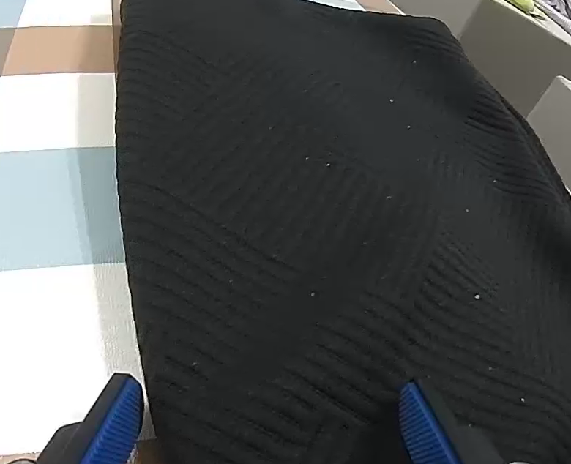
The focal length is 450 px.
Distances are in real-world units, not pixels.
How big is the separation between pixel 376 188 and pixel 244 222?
0.064m

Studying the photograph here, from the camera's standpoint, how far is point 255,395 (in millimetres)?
121

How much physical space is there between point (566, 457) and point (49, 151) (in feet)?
0.861

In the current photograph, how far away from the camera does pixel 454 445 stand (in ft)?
0.268

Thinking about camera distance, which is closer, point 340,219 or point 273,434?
point 273,434

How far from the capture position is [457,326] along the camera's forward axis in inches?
6.17

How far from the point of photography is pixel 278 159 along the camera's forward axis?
0.604 feet

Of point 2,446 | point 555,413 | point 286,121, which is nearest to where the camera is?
point 2,446

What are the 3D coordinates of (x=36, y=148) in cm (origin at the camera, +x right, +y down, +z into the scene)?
(-11.8, -4.2, 19.0)

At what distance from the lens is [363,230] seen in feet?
0.565

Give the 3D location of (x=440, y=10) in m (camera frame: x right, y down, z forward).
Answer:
(0.333, -0.481, 0.849)

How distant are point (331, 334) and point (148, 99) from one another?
0.127m

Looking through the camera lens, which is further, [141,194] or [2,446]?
[141,194]

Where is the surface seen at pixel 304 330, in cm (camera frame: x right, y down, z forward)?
(0.6, 3.0, 13.8)

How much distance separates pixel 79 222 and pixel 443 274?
0.149 metres

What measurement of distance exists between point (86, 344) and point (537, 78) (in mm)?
1061

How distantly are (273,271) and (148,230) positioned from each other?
45 millimetres

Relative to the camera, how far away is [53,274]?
15.4 centimetres

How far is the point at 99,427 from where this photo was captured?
83 mm

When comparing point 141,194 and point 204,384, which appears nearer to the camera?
point 204,384

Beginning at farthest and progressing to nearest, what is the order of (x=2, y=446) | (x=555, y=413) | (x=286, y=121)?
1. (x=286, y=121)
2. (x=555, y=413)
3. (x=2, y=446)

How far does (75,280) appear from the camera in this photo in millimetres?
155

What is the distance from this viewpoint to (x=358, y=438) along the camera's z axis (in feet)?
0.397
